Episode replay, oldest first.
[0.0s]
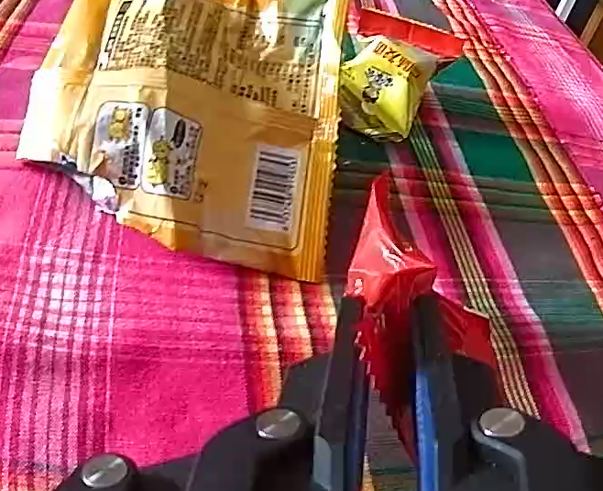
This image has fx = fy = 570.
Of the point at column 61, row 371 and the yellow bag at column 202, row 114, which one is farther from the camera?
The yellow bag at column 202, row 114.
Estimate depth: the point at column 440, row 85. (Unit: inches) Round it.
11 inches.
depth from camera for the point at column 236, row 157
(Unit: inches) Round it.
8 inches.
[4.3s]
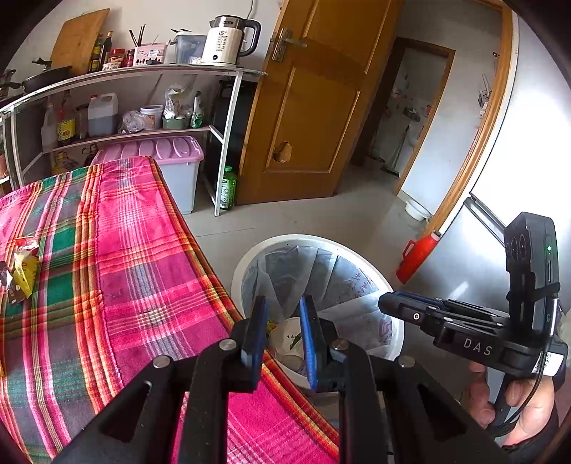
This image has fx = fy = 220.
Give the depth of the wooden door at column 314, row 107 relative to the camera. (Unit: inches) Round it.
39 inches.
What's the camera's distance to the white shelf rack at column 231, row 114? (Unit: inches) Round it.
30 inches.
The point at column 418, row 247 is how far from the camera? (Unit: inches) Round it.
38 inches.
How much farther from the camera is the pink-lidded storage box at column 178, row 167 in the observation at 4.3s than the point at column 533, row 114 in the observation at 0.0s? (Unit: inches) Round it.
21 inches.
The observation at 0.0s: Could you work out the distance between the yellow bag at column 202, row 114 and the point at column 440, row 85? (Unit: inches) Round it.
6 inches.
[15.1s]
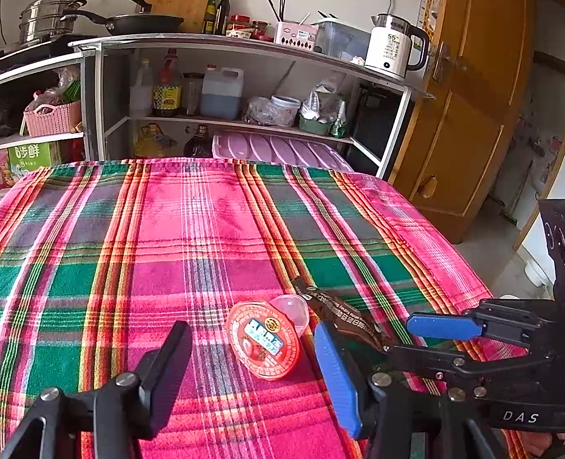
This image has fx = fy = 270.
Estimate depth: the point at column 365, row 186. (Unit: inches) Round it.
16 inches.
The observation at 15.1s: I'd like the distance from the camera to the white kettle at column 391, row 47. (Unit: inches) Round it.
27 inches.
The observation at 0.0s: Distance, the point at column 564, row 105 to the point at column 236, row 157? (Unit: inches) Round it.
9 inches.
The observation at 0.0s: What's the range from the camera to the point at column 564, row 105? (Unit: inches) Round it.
12 inches.
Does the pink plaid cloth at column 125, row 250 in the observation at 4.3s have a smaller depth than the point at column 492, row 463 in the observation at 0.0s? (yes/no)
No.
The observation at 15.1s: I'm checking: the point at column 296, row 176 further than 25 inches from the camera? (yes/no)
No.
